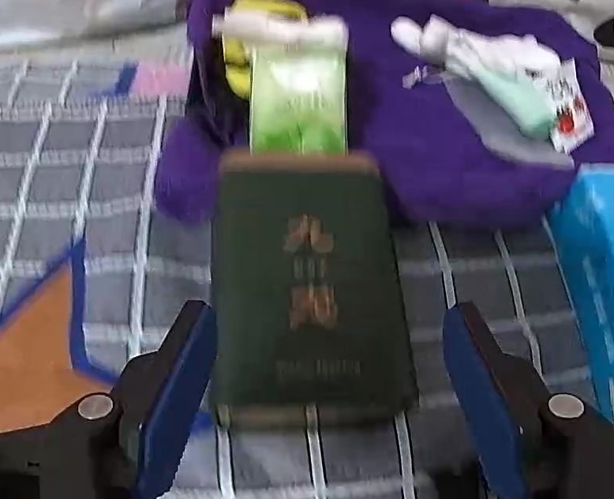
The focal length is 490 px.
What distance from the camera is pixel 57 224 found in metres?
0.257

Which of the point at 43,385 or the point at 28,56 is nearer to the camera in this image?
the point at 43,385

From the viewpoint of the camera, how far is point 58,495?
5.8 cm

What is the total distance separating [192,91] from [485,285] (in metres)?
0.209

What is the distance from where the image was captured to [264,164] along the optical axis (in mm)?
220

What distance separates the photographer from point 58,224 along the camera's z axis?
0.257 meters

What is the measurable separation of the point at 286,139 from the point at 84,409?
0.210 metres

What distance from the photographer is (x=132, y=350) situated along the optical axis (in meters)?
0.224

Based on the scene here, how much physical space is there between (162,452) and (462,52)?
0.340 meters

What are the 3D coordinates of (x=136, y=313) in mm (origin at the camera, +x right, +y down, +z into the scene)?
(-86, 34, 233)

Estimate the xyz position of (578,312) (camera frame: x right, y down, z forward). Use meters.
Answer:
(0.166, 0.043, 0.264)

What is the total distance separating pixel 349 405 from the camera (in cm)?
17.0

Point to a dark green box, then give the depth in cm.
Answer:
(311, 296), 18.9 cm

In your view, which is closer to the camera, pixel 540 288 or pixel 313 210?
pixel 313 210

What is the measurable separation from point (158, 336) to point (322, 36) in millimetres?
201

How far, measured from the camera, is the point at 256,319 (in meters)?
0.182

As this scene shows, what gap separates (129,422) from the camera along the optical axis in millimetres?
76

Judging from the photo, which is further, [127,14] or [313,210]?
[127,14]
